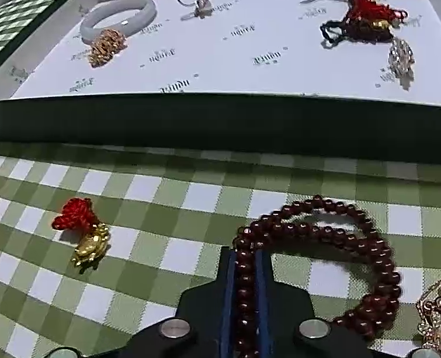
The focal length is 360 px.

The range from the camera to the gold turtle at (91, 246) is 0.14m.
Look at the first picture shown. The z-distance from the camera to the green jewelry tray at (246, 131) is 0.16m.
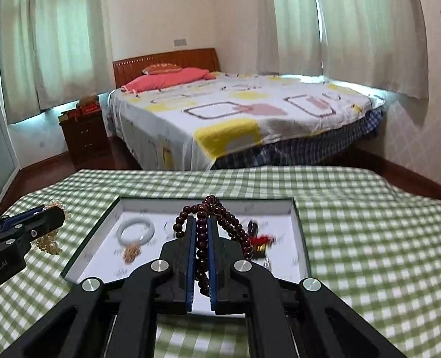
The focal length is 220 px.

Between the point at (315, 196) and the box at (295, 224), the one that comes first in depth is the box at (295, 224).
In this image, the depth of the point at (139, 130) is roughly 1.10m.
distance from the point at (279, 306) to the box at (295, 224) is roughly 0.29m
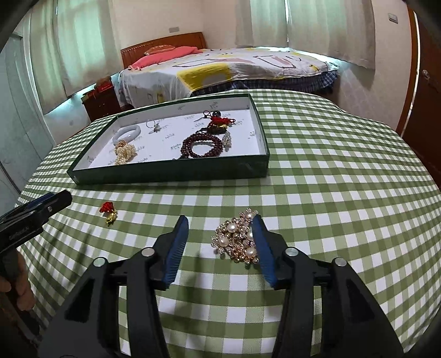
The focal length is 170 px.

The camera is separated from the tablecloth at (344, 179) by 0.18m.
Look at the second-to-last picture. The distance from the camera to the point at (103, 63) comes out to 1.88m.
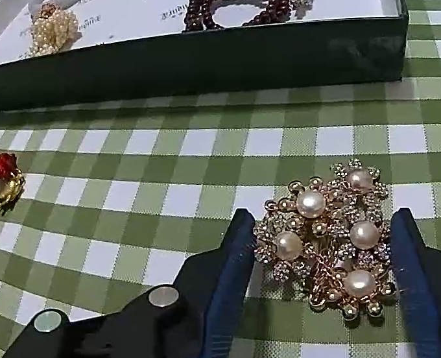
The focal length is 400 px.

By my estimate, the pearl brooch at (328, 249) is 0.12m from the camera.
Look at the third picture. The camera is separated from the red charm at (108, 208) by 0.17m.
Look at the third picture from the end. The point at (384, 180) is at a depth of 0.46m.
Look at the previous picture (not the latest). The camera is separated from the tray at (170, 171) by 0.20m.
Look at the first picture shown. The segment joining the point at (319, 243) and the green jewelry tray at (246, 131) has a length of 0.06m.
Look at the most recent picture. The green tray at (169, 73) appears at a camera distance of 0.18m.
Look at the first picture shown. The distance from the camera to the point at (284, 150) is 0.16m.
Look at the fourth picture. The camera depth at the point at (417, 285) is 0.08m.
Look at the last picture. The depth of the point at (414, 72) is 0.16m.
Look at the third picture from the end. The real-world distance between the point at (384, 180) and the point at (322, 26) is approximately 1.50m.
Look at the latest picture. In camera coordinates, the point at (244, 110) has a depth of 0.18m.
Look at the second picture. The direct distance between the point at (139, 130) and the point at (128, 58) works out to 1.65m.
